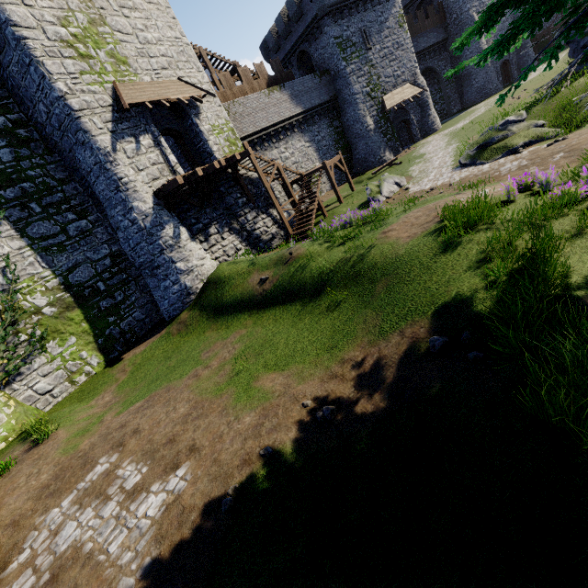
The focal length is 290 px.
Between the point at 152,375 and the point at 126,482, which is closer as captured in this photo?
the point at 126,482

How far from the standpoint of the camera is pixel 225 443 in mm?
6219

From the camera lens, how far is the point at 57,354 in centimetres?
1305

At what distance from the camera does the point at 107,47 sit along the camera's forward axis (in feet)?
45.8

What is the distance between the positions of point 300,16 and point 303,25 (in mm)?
647

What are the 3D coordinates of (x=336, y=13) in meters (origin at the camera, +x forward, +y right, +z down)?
(26.75, 3.89, -25.54)

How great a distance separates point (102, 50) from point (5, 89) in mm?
4591

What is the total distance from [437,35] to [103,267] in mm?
45744

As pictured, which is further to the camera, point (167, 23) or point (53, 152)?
point (167, 23)

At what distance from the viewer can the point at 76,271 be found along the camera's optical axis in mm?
14117

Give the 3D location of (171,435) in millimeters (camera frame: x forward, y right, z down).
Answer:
(7406, -3090, 3576)

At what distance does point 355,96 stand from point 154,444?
33.0 m

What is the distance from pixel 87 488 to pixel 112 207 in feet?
38.2

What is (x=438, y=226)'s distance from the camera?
854cm

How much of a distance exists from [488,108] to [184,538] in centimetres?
3932

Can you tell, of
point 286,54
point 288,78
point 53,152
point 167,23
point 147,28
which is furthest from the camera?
point 286,54

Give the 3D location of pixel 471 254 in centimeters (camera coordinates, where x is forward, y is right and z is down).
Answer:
(654, 395, -89)

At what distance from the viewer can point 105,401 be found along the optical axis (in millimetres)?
11609

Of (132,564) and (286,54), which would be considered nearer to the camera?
(132,564)

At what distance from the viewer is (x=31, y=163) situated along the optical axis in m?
13.4

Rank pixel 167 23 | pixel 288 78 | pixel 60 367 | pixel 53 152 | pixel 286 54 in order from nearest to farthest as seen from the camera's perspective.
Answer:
pixel 60 367 → pixel 53 152 → pixel 167 23 → pixel 288 78 → pixel 286 54

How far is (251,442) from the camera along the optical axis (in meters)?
5.90

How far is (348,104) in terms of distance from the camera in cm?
2922
